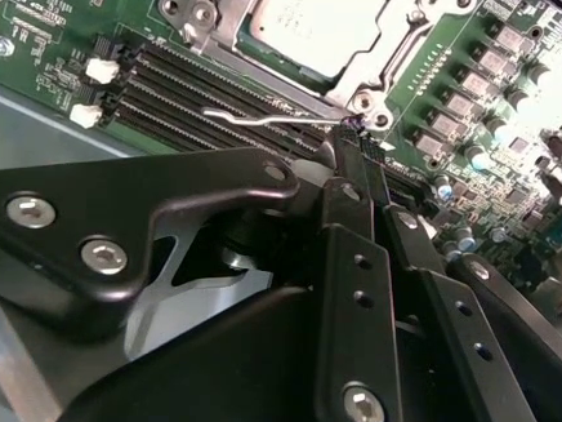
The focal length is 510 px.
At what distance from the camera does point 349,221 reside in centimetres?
11.0

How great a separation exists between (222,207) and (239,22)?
0.109 meters

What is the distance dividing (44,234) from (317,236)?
0.162 ft

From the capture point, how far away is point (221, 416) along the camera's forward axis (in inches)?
2.56

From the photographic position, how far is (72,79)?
0.209m

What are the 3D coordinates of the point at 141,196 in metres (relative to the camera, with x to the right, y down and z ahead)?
(-0.024, -0.002, 0.088)

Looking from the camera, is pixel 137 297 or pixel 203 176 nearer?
pixel 137 297

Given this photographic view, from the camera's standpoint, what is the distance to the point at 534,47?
19.1 centimetres

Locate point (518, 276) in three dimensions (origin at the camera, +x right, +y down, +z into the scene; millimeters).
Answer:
(116, 32, 244)

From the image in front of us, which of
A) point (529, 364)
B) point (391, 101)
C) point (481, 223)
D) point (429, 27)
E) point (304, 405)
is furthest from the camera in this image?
point (481, 223)

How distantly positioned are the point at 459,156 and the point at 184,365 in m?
0.181

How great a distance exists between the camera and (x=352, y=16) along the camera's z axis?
0.181m

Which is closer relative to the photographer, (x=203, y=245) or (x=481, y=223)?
(x=203, y=245)

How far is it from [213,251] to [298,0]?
0.110 metres

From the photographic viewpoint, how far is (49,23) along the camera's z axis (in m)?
0.196

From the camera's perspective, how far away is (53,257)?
0.230ft

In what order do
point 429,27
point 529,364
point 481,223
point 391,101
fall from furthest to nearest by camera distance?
1. point 481,223
2. point 391,101
3. point 429,27
4. point 529,364

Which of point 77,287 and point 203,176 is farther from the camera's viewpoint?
point 203,176

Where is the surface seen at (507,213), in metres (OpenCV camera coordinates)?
(0.106, 0.001, 0.234)

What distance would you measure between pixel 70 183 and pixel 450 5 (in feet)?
0.511

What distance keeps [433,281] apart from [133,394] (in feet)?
0.186

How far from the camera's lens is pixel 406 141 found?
0.216 meters

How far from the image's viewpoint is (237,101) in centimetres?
20.8
